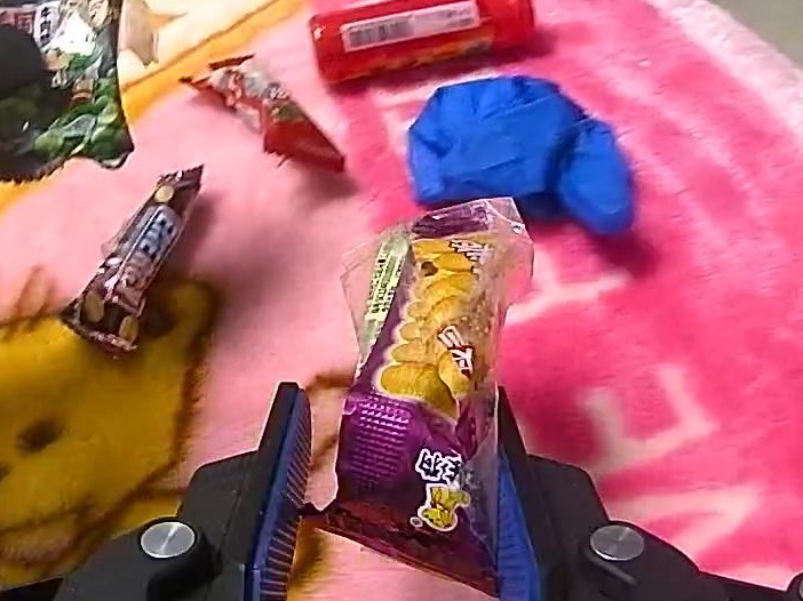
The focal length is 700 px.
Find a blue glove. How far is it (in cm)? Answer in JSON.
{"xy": [489, 137], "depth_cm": 21.9}
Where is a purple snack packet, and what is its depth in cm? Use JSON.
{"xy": [419, 441], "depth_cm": 9.6}
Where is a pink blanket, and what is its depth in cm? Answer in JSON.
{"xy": [794, 374], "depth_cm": 16.5}
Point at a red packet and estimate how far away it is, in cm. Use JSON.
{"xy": [240, 85], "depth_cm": 28.4}
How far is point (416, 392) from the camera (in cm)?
10.0
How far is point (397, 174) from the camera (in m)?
0.251
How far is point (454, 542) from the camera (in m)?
0.096
